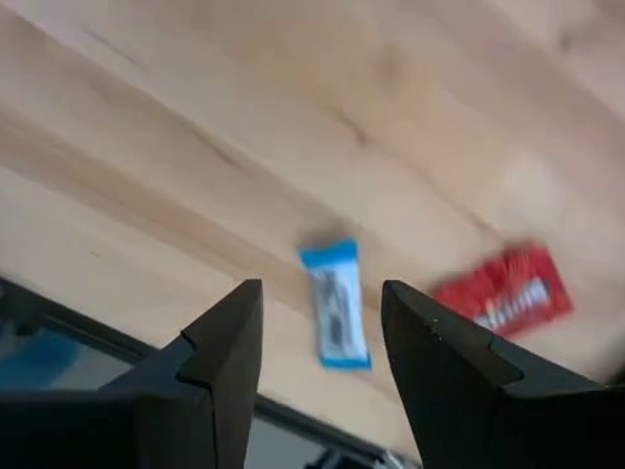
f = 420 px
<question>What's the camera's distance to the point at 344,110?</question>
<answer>It's roughly 23 centimetres from the lens.</answer>
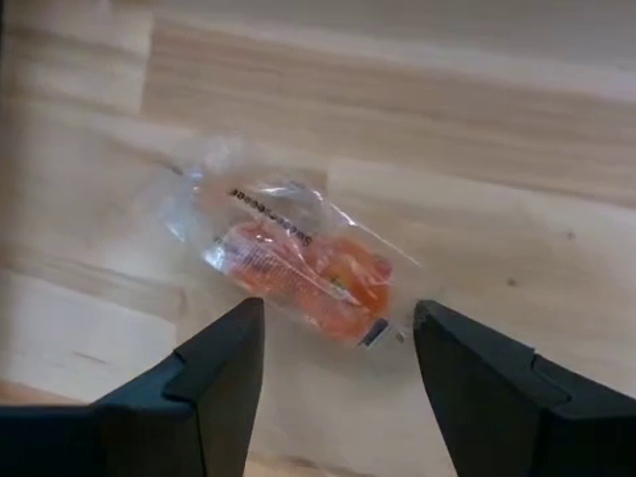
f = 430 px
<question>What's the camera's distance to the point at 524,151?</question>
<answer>It's roughly 11 centimetres from the lens.</answer>
